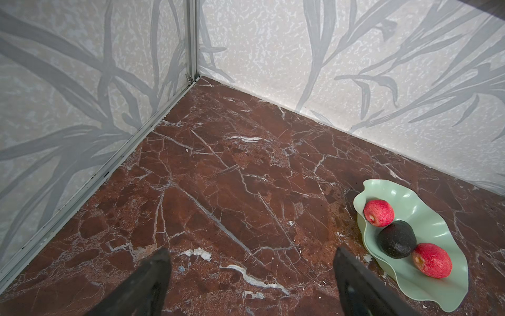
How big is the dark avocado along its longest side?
The object referred to as the dark avocado is roughly 77 millimeters long.
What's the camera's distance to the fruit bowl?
The fruit bowl has a depth from the camera of 320 millimeters.
